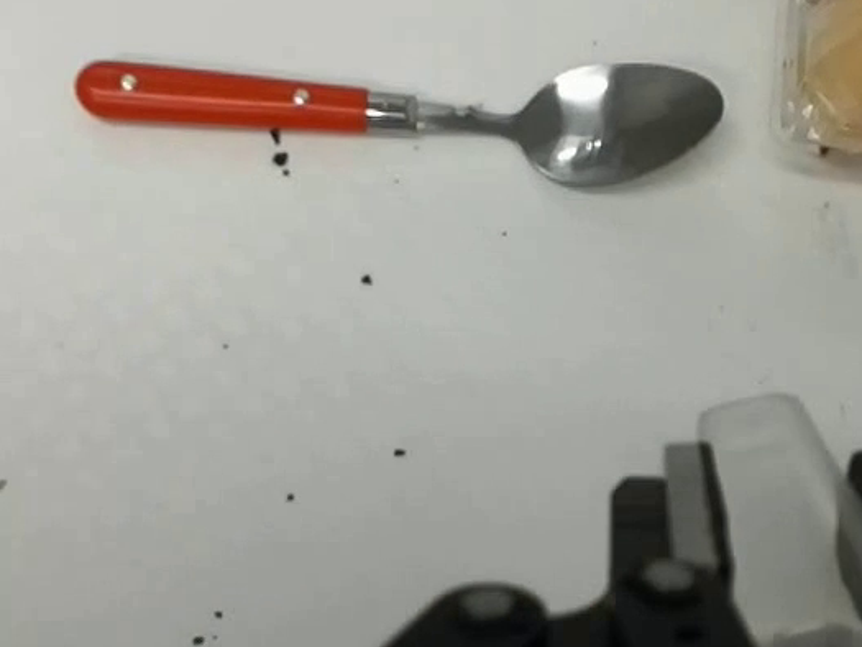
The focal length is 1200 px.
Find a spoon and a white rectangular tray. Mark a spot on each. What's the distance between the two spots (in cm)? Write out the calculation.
Spoon: at (618, 115), depth ≈ 36.8 cm
White rectangular tray: at (173, 399), depth ≈ 35.3 cm
Gap in the image plane ≈ 15.7 cm
Depth gap = 36.8 - 35.3 = 1.5 cm
Total distance = √(gap in the image plane² + depth gap²) = √(15.7² + 1.5²) = 15.8 cm
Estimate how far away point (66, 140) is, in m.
0.361
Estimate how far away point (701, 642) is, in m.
0.118
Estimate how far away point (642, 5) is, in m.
0.395
